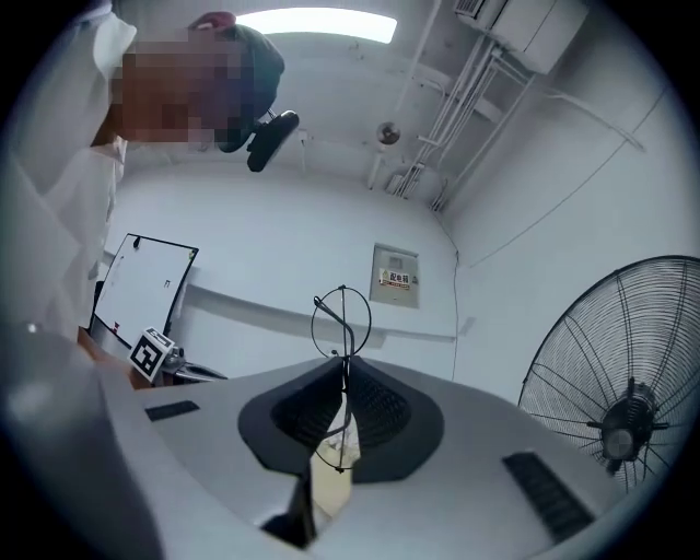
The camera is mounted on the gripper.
lens-to-spot at pixel (305, 240) distance: 1.4 m.
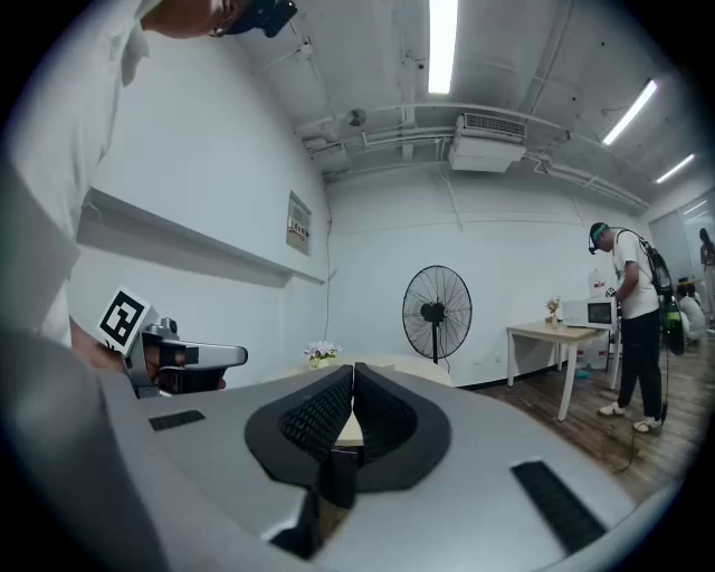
lens-to-spot at pixel (332, 183) distance: 2.4 m.
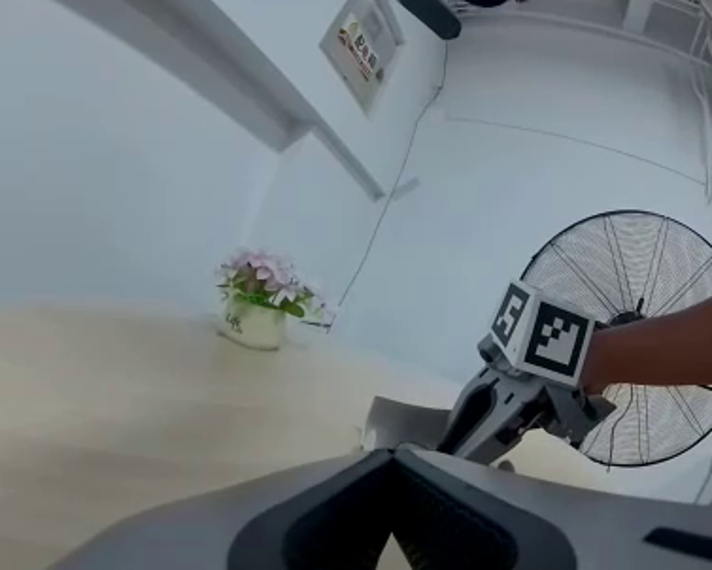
lens-to-spot at pixel (403, 333) distance: 1.5 m.
